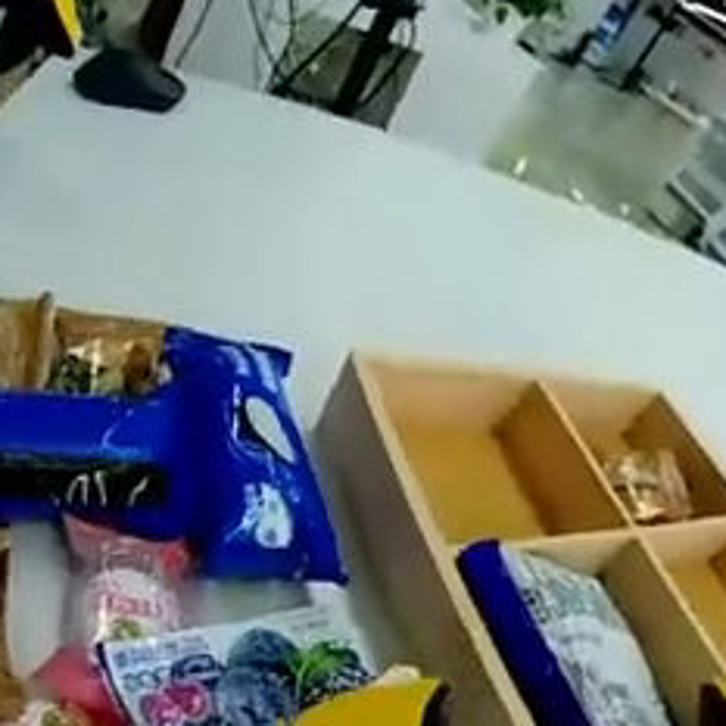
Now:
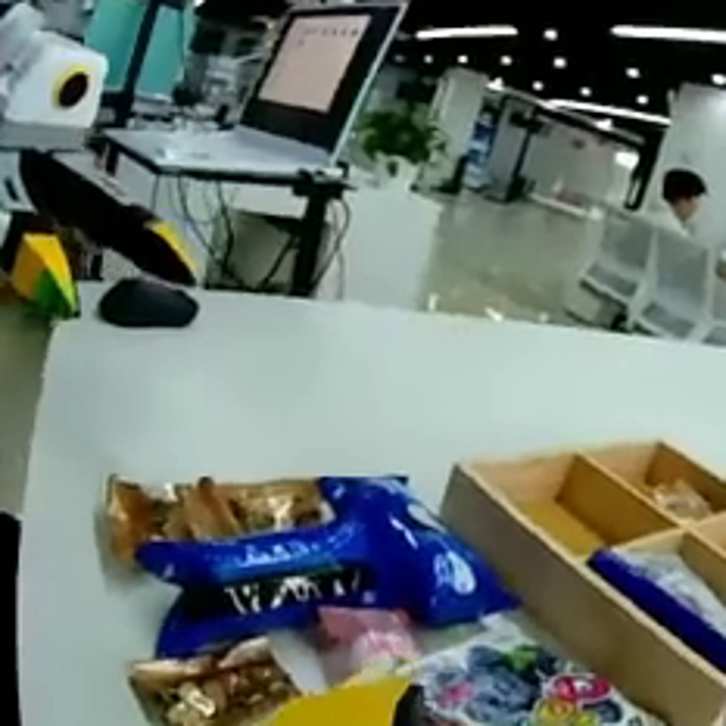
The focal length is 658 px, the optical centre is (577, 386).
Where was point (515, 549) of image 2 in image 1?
[385, 499]
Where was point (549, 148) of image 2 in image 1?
[678, 48]
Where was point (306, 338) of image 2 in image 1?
[301, 158]
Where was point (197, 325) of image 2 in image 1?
[175, 115]
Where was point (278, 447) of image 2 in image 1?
[178, 273]
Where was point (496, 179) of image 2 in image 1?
[618, 63]
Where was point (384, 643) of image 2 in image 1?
[107, 590]
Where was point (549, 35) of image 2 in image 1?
out of view
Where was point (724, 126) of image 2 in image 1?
out of view
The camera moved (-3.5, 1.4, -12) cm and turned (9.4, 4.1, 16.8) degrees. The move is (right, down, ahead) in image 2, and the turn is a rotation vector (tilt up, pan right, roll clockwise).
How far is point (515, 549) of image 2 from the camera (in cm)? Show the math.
Match in image 1: (385, 499)
Lens distortion: too large to triangulate
Depth by eye ≈ 33.6 cm
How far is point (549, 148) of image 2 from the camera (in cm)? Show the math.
Match in image 1: (678, 48)
Lens distortion: too large to triangulate
Depth by eye ≈ 525.6 cm
